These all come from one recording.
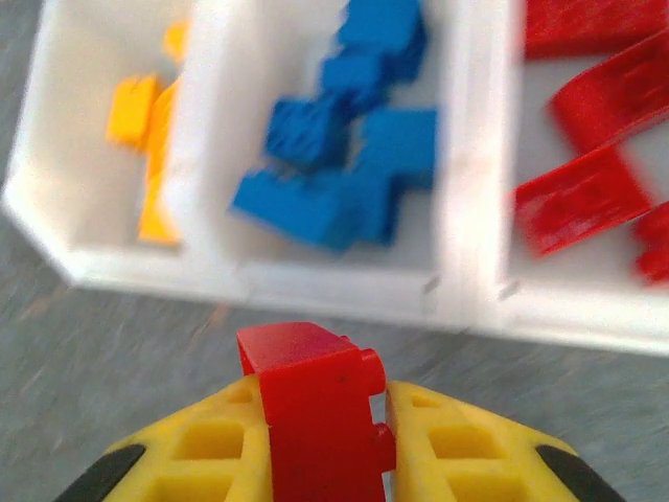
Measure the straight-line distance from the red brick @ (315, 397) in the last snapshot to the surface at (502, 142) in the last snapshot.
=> Looks like 10.3 cm.
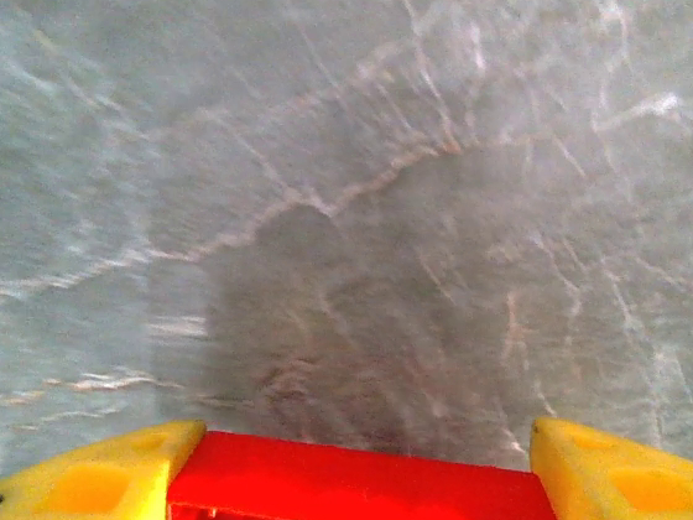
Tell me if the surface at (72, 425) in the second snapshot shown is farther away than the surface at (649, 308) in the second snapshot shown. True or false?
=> True
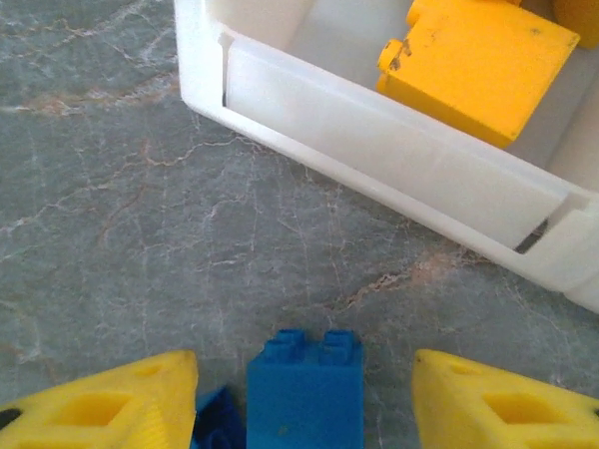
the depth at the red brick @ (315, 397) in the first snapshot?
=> Close to 7.2 cm.
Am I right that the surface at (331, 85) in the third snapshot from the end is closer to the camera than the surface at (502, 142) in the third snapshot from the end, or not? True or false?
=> False
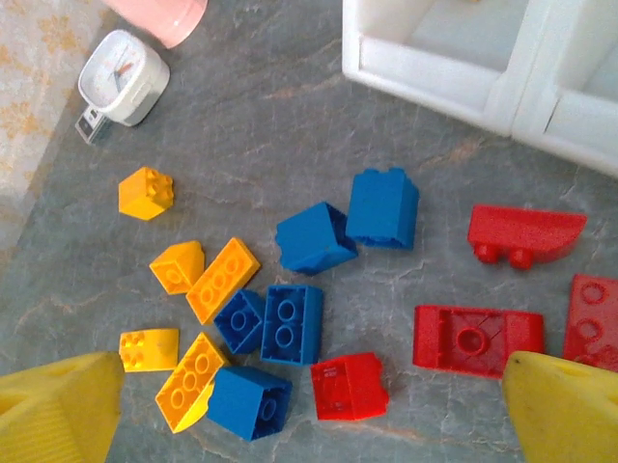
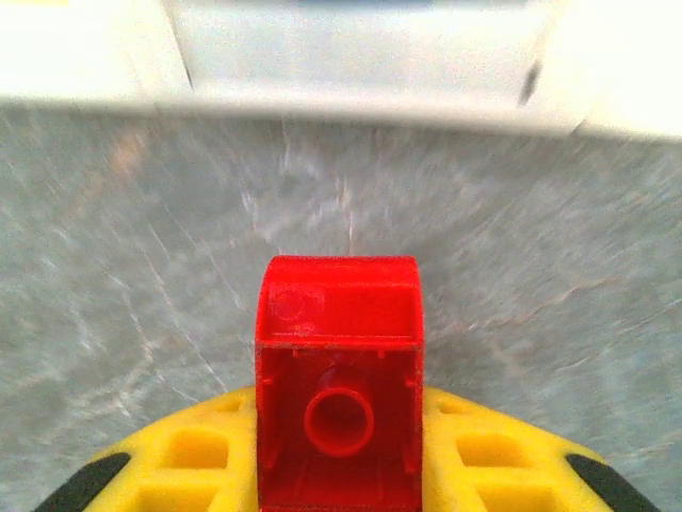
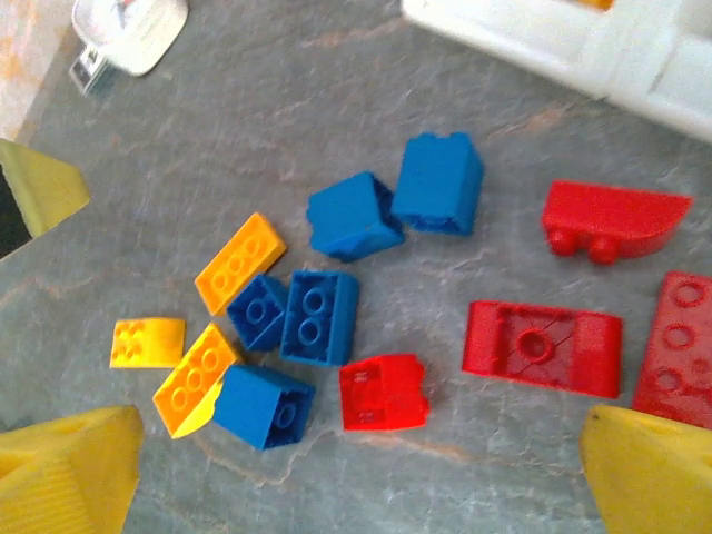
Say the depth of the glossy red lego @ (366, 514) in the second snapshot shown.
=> 7.6 cm, roughly.
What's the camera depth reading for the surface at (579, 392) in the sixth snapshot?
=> It's roughly 16.3 cm from the lens.
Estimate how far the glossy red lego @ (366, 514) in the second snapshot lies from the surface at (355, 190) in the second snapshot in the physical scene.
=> Close to 5.5 cm.
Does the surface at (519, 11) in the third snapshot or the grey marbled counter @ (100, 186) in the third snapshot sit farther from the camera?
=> The farther one is the grey marbled counter @ (100, 186) in the third snapshot.
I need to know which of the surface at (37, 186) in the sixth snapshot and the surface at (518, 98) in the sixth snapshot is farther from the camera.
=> It's the surface at (518, 98) in the sixth snapshot.
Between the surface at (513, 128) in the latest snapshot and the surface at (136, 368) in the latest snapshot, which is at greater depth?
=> It's the surface at (136, 368) in the latest snapshot.
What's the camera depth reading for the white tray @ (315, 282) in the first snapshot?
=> About 18.7 cm.
